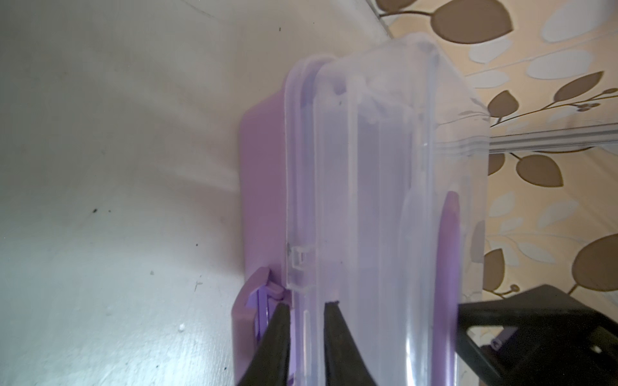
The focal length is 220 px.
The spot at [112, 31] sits 4.4 inches from the camera.
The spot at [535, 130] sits 21.2 inches from the camera.
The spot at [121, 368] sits 4.7 inches from the camera.
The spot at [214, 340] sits 6.1 inches from the camera.
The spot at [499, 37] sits 12.7 inches from the camera.
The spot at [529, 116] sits 19.2 inches from the camera.
